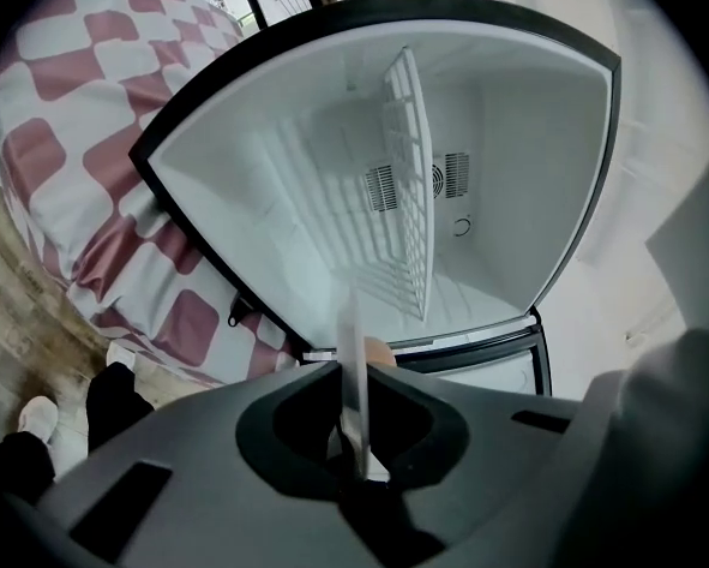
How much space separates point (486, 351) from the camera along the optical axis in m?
0.254

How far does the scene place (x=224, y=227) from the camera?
0.165 meters

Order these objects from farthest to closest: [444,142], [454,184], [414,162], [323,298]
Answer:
[323,298]
[454,184]
[444,142]
[414,162]

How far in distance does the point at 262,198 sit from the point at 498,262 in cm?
43.9

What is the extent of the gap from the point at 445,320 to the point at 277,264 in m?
0.300

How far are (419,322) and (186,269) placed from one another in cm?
35.6

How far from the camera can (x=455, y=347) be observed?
10.82 inches

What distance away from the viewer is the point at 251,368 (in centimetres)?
23.0

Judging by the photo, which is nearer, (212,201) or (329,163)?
(212,201)

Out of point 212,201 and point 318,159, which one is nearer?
point 212,201

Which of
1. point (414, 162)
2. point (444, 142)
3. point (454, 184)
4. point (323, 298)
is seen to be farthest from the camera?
point (323, 298)

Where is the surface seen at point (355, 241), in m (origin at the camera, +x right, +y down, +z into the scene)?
(0.003, -0.095, 0.400)

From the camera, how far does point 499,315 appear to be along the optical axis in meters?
0.280

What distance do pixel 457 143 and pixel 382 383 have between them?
36.6 cm

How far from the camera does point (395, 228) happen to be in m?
0.375

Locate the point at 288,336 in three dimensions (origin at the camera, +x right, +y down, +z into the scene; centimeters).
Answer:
(-12.8, 10.4, 33.4)

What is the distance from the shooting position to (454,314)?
30.9 centimetres

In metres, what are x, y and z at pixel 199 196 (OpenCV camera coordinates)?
(-0.152, -0.085, 0.132)

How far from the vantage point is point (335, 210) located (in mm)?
342

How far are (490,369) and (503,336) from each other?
60mm

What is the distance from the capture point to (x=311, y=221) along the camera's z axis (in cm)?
35.8

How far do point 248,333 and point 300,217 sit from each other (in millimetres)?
238

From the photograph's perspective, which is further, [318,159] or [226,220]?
[318,159]
